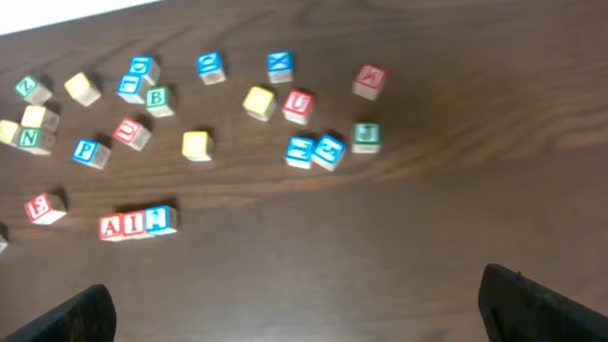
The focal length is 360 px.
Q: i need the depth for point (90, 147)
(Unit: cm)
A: The depth of point (90, 147) is 46.4 cm.
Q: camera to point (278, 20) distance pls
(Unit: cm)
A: The camera sees point (278, 20) at a depth of 53.6 cm.
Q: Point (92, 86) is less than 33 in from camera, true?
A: yes
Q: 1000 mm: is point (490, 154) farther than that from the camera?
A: no
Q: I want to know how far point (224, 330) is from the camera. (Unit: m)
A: From where the picture was taken, point (224, 330) is about 0.420 m away.
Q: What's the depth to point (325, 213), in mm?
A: Point (325, 213) is at a depth of 452 mm.
